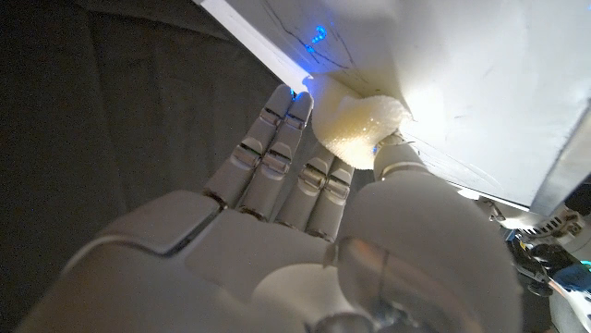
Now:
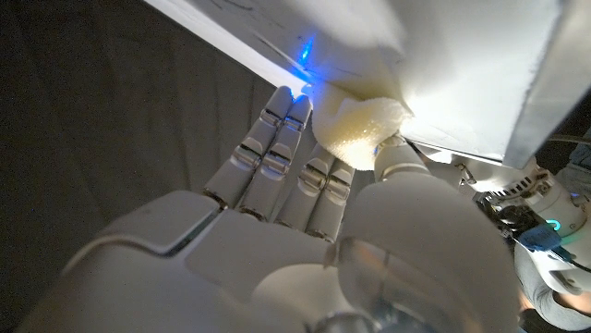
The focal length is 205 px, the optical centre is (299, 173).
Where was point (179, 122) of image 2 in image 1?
[211, 150]
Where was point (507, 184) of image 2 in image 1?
[537, 223]
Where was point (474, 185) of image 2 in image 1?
[503, 222]
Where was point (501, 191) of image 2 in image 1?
[531, 230]
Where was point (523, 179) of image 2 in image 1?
[552, 219]
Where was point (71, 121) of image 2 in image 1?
[121, 146]
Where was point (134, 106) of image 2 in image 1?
[175, 135]
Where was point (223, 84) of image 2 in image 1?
[253, 118]
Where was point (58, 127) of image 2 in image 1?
[110, 151]
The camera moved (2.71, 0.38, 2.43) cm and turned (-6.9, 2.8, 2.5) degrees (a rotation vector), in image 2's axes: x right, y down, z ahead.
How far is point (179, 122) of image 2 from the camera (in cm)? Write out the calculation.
In image 1: (211, 150)
Lens distortion: small
Corrected for the turn = (211, 150) rotated by (6.9, -2.8, -2.5) degrees = (195, 128)
Parallax in x = 195 − 179 = 16 px
Pixels from centre = 195 − 299 = -104 px
Depth = (focal length × move right − pixels from centre × move ahead) / parallax = (205 × 2.71 − (-104) × 2.43) / 16 = (555.55 − (-252.72)) / 16 = 808.27 / 16 = 50.5 cm
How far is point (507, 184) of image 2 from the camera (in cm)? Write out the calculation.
In image 1: (537, 223)
Lens distortion: small
Corrected for the turn = (537, 223) rotated by (6.9, -2.8, -2.5) degrees = (512, 186)
Parallax in x = 512 − 507 = 5 px, too small to triangulate
Depth by eye ≈ 21.4 cm
